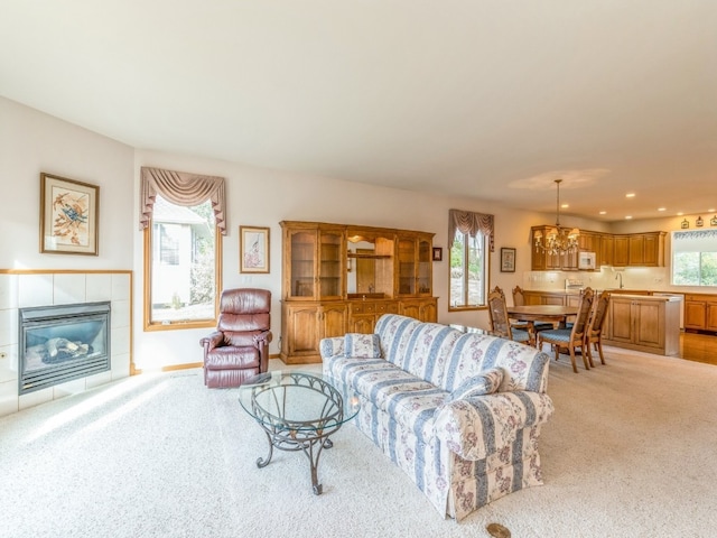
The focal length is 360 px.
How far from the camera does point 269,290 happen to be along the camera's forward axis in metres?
4.80

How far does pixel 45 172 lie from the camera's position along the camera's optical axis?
3430 millimetres

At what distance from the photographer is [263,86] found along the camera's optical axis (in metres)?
2.79

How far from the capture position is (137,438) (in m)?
2.72

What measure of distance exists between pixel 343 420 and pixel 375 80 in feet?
7.82

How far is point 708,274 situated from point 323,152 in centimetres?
893

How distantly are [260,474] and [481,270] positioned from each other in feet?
19.8

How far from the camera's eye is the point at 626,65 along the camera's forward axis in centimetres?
238

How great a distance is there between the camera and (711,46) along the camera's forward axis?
217 cm

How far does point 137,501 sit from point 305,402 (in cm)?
110

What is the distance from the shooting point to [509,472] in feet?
6.74

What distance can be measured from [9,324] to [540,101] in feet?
16.2

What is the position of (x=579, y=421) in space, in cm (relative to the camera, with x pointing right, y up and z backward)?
(190, -131, -306)

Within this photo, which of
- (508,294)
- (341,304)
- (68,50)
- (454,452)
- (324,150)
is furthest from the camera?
(508,294)

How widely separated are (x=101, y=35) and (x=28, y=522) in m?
2.79

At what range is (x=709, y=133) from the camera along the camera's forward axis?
3.46 m

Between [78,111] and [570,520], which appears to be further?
[78,111]

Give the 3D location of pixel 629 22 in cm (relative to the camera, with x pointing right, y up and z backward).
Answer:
(152, 138, -200)

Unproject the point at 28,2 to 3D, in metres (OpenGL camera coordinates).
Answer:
(-1.83, 1.48, -1.98)

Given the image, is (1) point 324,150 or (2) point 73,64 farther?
(1) point 324,150

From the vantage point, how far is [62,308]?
351 cm

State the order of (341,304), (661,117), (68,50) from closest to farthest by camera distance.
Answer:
1. (68,50)
2. (661,117)
3. (341,304)

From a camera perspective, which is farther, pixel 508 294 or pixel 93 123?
pixel 508 294
